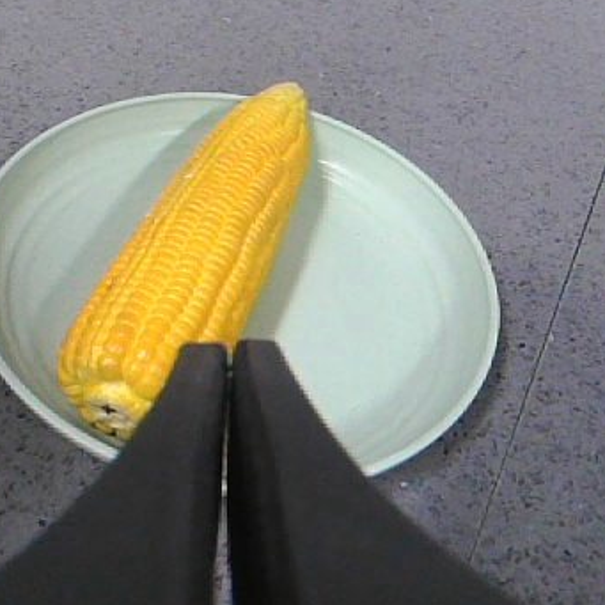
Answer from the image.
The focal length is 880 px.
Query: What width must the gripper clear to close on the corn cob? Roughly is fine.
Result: Something like 5 centimetres.
